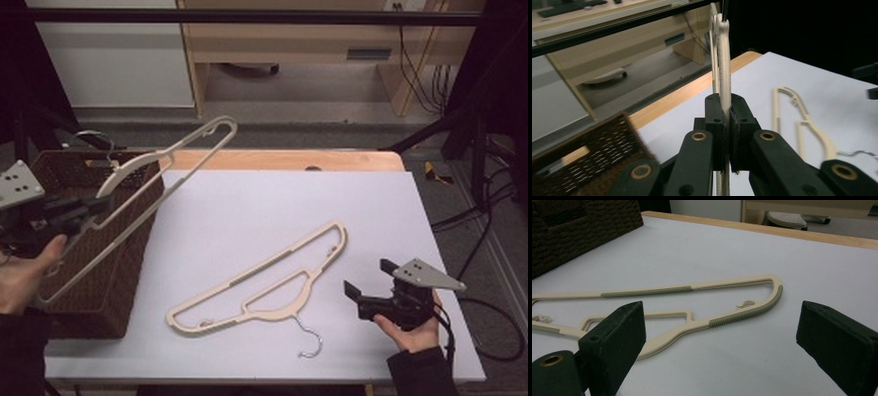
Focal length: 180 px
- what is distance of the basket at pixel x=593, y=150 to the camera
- 35.8 cm
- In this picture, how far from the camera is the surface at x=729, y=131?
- 9.0 cm
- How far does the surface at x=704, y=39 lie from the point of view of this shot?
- 181.8 cm
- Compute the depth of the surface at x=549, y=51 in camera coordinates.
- 83.2 cm
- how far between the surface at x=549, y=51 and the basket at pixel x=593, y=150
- 77.1 cm
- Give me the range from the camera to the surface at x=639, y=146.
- 40.4 cm
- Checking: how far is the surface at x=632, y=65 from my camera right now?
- 208.9 cm
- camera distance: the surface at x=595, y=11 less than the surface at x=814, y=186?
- nope
